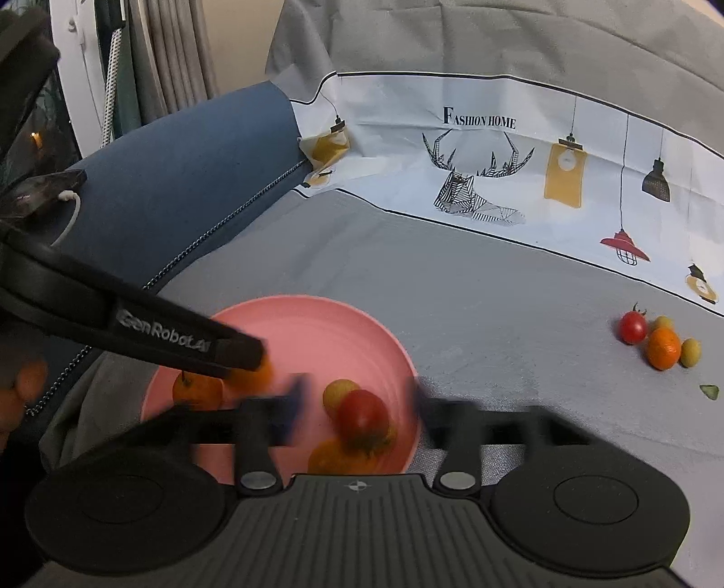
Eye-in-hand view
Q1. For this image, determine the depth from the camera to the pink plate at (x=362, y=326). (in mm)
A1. 263 mm.

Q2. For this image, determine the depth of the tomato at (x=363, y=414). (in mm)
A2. 181 mm.

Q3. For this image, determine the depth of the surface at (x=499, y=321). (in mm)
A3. 286 mm.

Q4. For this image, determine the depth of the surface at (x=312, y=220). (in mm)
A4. 405 mm.

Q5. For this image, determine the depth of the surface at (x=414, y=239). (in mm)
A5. 382 mm.

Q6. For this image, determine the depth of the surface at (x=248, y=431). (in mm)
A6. 76 mm.

